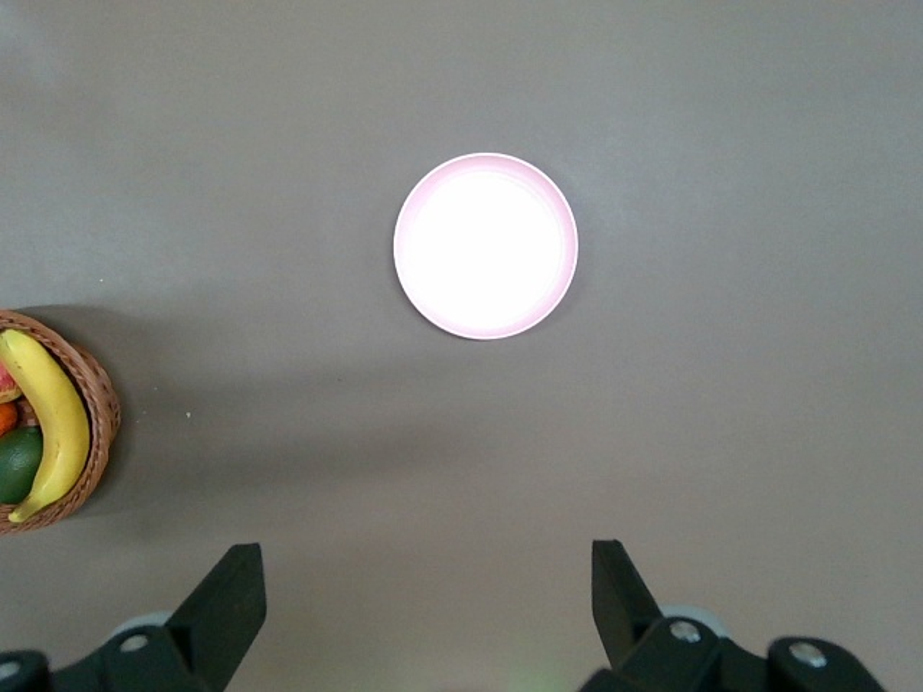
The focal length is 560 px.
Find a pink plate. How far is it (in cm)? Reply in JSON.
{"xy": [485, 237], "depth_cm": 60.5}
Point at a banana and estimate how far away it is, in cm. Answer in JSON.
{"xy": [52, 395], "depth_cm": 56.9}
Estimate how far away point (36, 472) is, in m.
0.60
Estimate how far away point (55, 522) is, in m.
0.67
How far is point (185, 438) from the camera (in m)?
0.65
